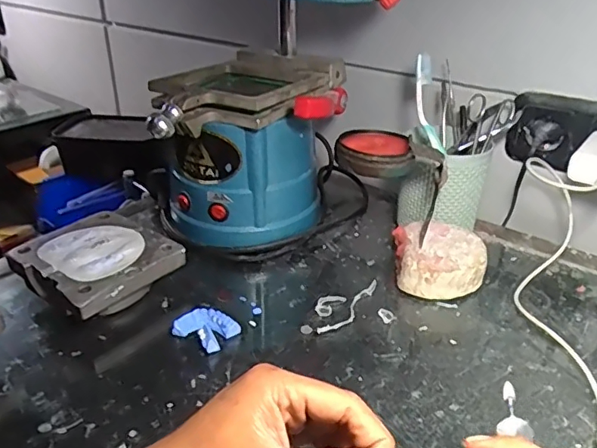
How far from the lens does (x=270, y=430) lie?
27.1cm

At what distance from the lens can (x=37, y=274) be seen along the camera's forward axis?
49.4 cm

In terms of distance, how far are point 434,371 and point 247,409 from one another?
0.712 feet

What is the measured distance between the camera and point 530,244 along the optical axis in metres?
0.619

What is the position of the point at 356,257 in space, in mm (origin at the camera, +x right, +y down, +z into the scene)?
(63, 37, 590)

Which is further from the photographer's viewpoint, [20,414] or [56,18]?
[56,18]

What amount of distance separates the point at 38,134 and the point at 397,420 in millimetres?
935

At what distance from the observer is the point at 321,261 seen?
23.04 inches

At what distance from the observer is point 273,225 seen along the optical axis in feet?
1.898

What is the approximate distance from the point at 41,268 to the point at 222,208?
0.590 ft

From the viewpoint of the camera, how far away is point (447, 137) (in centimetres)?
64.0

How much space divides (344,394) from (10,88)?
4.228ft

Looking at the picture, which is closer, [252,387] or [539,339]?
[252,387]

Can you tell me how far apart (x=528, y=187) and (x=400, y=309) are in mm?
241

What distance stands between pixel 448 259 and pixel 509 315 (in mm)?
75

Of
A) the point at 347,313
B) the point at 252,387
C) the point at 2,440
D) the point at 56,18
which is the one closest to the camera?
the point at 252,387

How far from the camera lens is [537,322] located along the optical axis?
1.608 feet

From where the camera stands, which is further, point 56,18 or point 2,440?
point 56,18

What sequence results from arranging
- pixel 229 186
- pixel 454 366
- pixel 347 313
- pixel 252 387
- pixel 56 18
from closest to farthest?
pixel 252 387 < pixel 454 366 < pixel 347 313 < pixel 229 186 < pixel 56 18

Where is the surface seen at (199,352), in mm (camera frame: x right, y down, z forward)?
(-83, 108, 453)

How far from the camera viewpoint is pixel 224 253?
574 millimetres

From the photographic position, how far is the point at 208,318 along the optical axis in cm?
47.7

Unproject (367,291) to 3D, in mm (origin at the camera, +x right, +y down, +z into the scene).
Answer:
(67, 66, 524)
